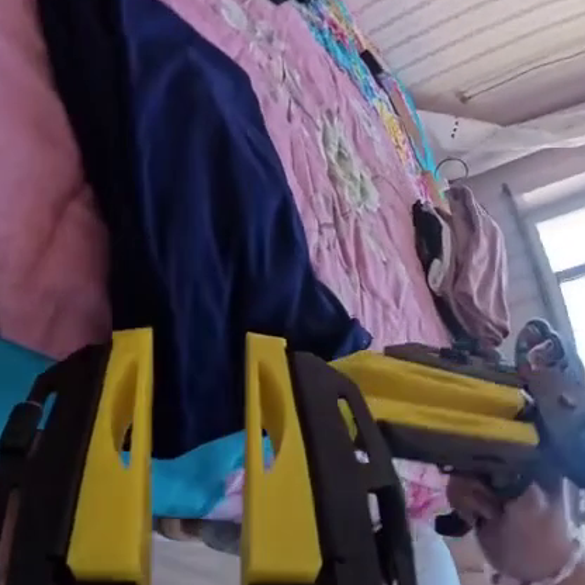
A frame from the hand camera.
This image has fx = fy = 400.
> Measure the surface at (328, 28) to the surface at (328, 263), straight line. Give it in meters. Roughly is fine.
0.96 m
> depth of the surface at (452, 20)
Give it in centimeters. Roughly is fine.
182 cm
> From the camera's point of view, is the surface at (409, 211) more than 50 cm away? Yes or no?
yes
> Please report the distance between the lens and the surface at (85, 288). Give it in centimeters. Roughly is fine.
19 cm
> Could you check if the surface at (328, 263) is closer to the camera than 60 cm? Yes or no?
yes
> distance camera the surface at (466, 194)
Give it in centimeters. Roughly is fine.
100 cm
